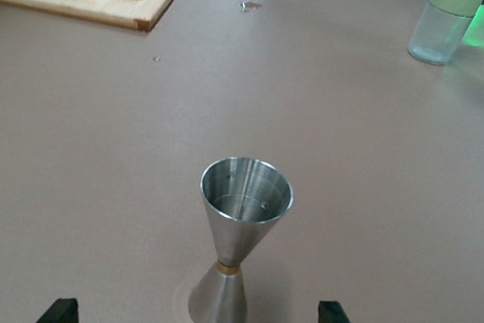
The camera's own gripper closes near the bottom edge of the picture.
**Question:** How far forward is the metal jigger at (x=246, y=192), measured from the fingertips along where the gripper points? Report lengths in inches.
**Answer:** 2.7 in

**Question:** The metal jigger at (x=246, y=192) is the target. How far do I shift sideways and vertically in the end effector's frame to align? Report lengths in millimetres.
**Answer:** Right by 22 mm, up by 35 mm

